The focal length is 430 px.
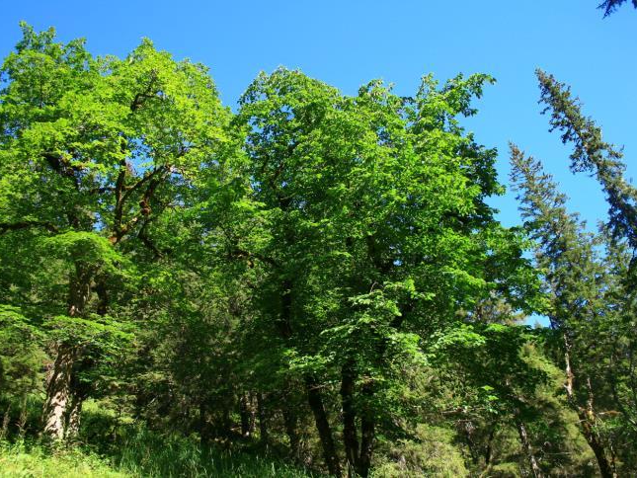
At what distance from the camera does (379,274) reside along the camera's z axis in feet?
37.7

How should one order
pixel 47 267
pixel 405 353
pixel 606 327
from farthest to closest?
1. pixel 606 327
2. pixel 47 267
3. pixel 405 353

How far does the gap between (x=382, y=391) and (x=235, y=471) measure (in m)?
4.03

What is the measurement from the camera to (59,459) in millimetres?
8591

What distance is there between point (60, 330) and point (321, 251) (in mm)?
6696

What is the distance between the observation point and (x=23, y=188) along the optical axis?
11857 mm

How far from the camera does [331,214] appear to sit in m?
11.5

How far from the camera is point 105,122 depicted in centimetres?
1091

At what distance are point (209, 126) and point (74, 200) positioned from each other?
4.50 m

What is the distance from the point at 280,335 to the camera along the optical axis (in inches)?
544

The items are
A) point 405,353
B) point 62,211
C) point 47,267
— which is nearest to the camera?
point 405,353

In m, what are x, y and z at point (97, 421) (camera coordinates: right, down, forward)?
(-9.65, 7.95, 18.26)

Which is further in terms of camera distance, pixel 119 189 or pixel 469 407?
pixel 119 189

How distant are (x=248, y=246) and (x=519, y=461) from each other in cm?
3172

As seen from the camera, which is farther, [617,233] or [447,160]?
[617,233]

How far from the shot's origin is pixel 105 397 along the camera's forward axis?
69.3 ft

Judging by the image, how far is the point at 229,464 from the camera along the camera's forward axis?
424 inches

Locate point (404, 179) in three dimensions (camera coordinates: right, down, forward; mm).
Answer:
(2155, -1504, 10766)

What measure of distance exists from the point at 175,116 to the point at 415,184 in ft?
24.5

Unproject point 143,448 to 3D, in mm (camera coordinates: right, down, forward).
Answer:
(-4349, 5216, 10442)

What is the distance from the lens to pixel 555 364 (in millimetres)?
24979

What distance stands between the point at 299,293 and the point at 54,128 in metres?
7.88

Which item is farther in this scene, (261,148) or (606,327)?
(606,327)
